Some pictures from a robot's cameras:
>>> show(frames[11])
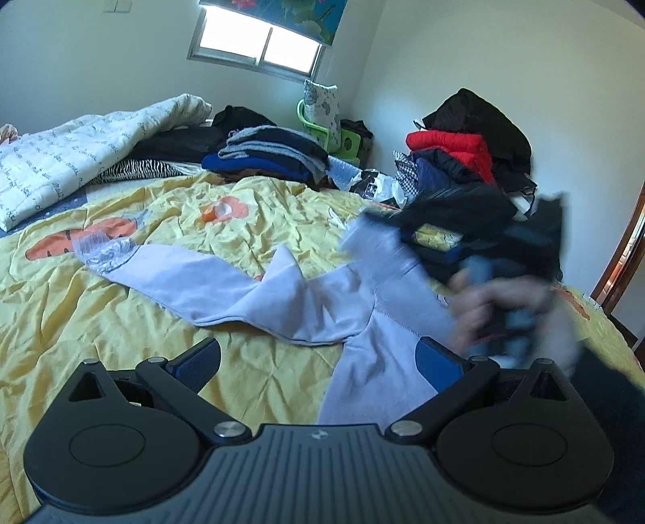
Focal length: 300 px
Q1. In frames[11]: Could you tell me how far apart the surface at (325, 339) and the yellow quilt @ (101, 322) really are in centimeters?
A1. 22.8

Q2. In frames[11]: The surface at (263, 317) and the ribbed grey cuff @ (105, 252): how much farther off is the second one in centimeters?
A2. 5.9

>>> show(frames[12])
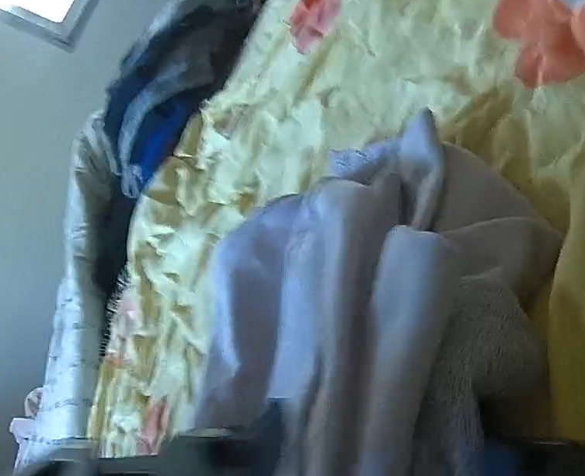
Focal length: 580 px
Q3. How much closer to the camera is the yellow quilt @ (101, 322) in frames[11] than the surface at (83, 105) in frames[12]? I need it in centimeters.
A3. 176.5

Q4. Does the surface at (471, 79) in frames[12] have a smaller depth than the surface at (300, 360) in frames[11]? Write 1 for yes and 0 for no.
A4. 1

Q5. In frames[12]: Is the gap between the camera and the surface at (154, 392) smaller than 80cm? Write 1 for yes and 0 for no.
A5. 1

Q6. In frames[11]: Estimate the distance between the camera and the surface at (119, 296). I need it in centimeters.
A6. 27.1

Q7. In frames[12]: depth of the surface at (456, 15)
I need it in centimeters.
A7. 24.4

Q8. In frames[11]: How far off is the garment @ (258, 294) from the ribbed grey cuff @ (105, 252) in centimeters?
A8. 23.4

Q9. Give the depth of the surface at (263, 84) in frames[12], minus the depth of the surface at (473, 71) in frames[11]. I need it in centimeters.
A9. -123.5

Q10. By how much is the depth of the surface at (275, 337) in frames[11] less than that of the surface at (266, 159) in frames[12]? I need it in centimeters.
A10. 11.0

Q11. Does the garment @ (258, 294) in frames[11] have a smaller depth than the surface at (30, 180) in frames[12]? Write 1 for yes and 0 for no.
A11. 1

